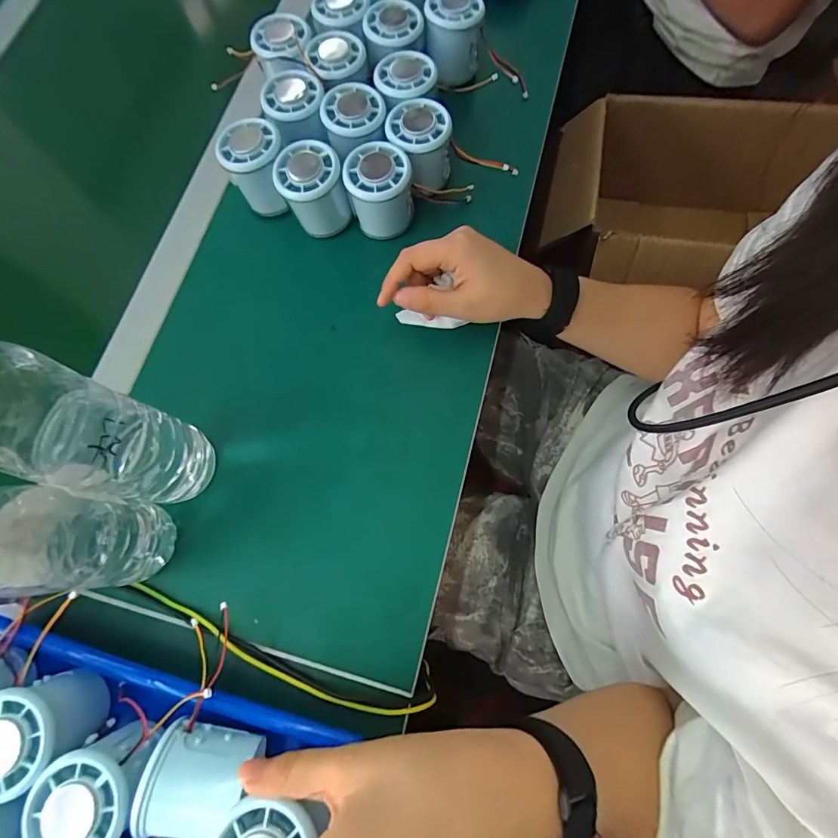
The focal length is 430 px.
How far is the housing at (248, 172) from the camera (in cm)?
40.5
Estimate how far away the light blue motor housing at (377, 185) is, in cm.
38.4
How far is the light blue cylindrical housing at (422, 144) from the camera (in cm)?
39.6
